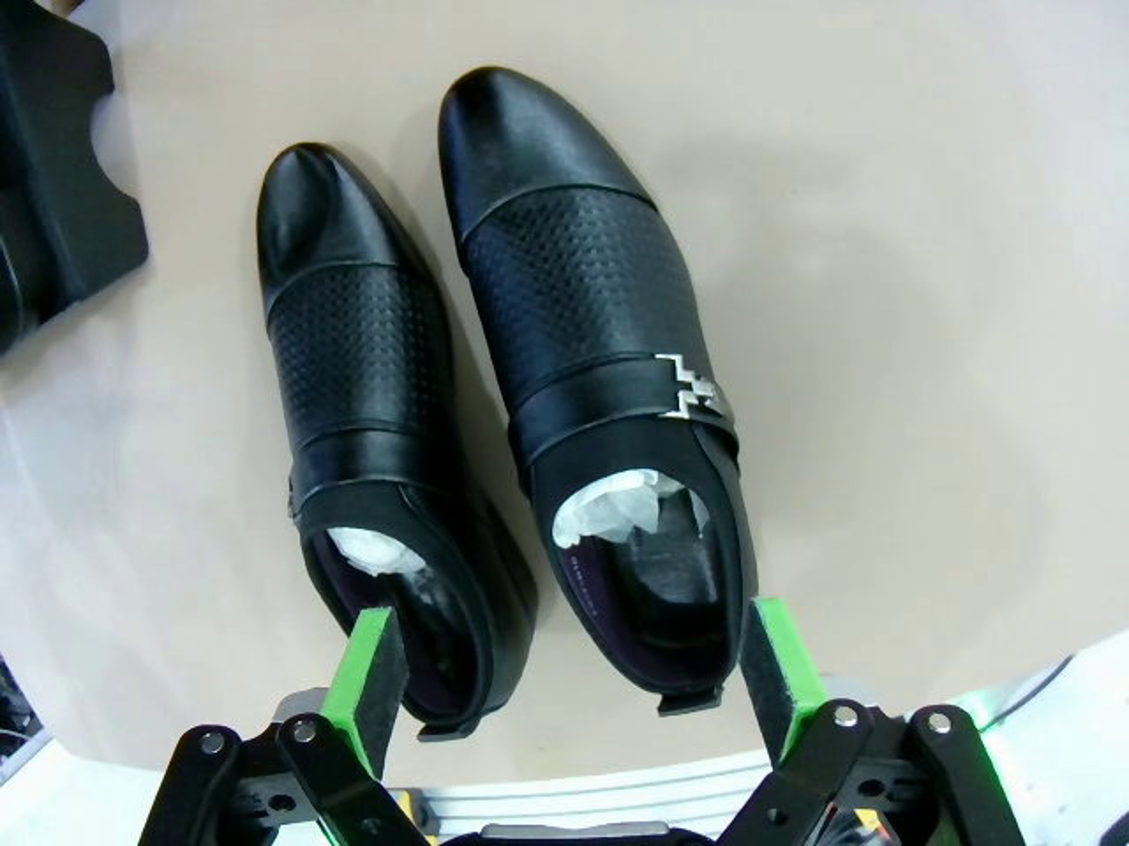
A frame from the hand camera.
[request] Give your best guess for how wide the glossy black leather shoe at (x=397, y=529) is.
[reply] Edge to edge, the glossy black leather shoe at (x=397, y=529) spans 7.1 centimeters.
